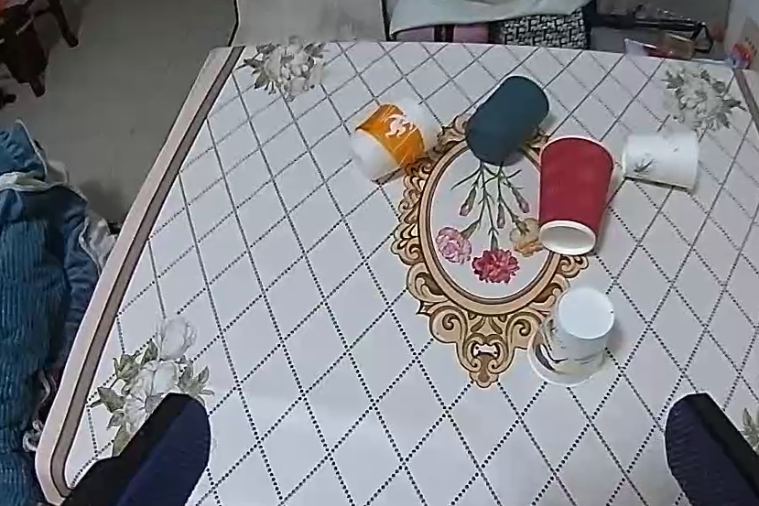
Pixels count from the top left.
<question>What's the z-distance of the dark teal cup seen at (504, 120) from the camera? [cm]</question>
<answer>The z-distance from the camera to the dark teal cup seen at (504, 120) is 67.1 cm.</answer>
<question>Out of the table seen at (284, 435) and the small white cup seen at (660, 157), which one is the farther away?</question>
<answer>Between the table seen at (284, 435) and the small white cup seen at (660, 157), the more distant from the lens is the small white cup.</answer>
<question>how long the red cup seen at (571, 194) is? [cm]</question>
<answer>In real life, the red cup seen at (571, 194) is about 13.5 cm long.</answer>
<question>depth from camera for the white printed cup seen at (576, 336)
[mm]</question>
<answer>Relative to the camera, the white printed cup seen at (576, 336) sits at a depth of 471 mm.</answer>
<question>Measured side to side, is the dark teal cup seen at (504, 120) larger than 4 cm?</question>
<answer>Yes.</answer>
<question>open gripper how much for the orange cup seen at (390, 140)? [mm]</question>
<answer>The width across the orange cup seen at (390, 140) works out to 108 mm.</answer>
